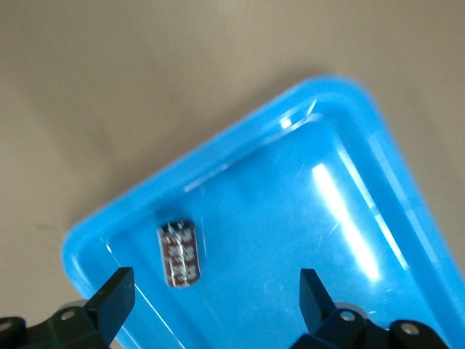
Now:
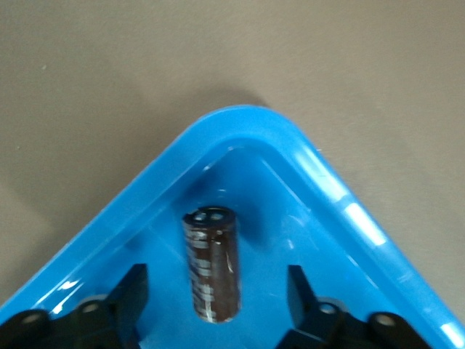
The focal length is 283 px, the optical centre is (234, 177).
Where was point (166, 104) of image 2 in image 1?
[270, 71]
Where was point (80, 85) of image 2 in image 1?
[210, 45]
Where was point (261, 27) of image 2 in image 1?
[353, 28]
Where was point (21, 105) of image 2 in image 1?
[162, 52]
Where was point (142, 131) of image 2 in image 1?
[246, 88]
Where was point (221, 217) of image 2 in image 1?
moved
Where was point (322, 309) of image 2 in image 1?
on the gripper
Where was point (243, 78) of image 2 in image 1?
[332, 63]
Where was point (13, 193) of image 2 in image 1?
[134, 118]
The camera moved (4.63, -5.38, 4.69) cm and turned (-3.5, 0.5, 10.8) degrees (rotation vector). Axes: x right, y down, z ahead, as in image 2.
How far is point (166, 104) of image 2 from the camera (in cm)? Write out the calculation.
Same point in image 1: (270, 71)
Lens distortion: small
Corrected for the turn = (270, 71) rotated by (3.5, -0.5, -10.8) degrees = (246, 46)
Disparity in x = 246 - 166 = 80 px
Pixels from centre = 246 - 234 = 12 px
Depth = (focal length × move right - pixels from centre × move ahead) / disparity = (283 × 4.63 - 12 × 4.69) / 80 = (1310.29 - 56.28) / 80 = 1254.01 / 80 = 15.7 cm
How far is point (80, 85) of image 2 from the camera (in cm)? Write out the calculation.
Same point in image 1: (210, 45)
Lens distortion: small
Corrected for the turn = (210, 45) rotated by (3.5, -0.5, -10.8) degrees = (180, 31)
Disparity in x = 180 - 80 = 100 px
Pixels from centre = 180 - 234 = -54 px
Depth = (focal length × move right - pixels from centre × move ahead) / disparity = (283 × 4.63 - (-54) × 4.69) / 100 = (1310.29 - (-253.26)) / 100 = 1563.55 / 100 = 15.6 cm
